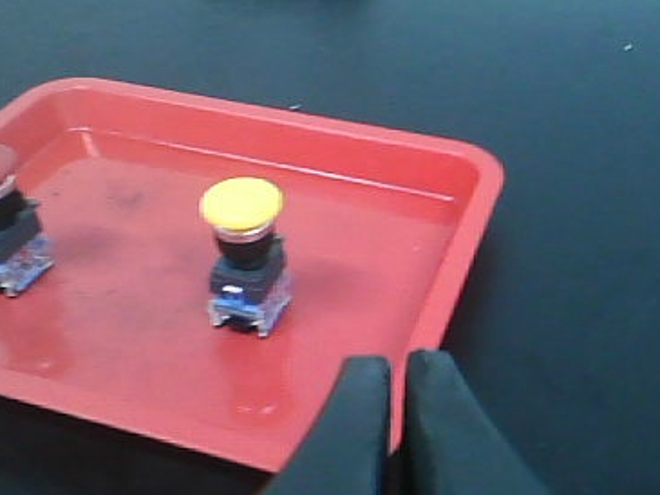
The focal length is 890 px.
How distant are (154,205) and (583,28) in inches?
15.98

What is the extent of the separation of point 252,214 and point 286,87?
27.5 centimetres

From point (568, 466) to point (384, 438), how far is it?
13.10 inches

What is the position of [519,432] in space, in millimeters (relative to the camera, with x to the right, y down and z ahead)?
(89, 87, 420)

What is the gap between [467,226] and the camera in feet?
1.604

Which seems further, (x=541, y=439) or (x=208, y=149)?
(x=208, y=149)

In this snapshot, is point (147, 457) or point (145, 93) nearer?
point (147, 457)

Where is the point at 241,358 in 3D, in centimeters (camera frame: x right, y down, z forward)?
(-4.4, 5.6, 45.8)

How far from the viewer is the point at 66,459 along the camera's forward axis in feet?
1.374

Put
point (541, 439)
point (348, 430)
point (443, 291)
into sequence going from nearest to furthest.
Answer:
point (348, 430) → point (541, 439) → point (443, 291)

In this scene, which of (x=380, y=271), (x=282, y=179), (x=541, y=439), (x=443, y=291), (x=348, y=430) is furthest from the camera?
(x=282, y=179)

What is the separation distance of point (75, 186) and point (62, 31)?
0.802 feet

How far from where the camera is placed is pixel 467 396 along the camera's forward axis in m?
0.105

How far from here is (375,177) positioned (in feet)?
1.868

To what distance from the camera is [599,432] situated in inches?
16.42

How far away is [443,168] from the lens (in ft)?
1.805

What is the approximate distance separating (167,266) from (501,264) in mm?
189

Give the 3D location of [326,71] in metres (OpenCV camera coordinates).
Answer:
(-0.003, -0.139, 0.701)

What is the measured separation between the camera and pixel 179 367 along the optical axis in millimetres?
455

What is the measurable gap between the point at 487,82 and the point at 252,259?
1.023ft

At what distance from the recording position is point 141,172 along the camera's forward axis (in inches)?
23.28

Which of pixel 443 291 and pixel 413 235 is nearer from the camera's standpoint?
pixel 443 291

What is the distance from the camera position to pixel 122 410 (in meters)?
0.397
